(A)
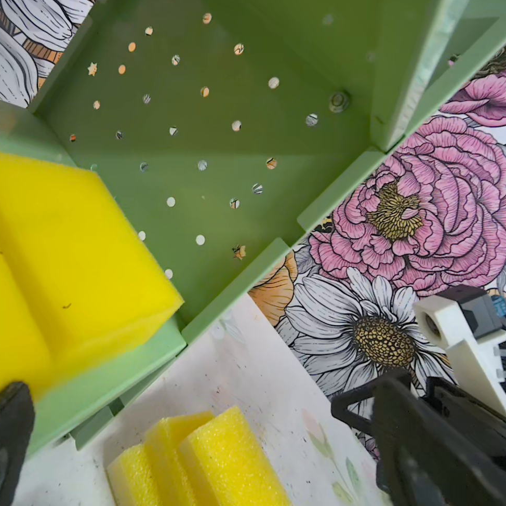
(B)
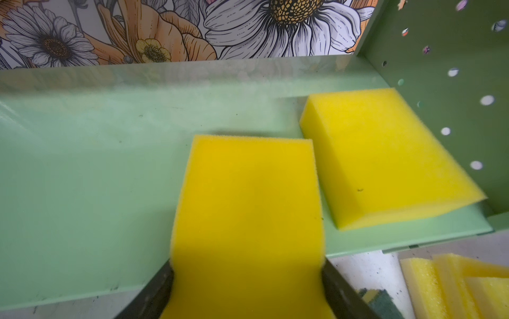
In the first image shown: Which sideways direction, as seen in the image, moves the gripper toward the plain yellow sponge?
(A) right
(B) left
(B) left
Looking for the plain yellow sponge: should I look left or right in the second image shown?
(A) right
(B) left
(A) right
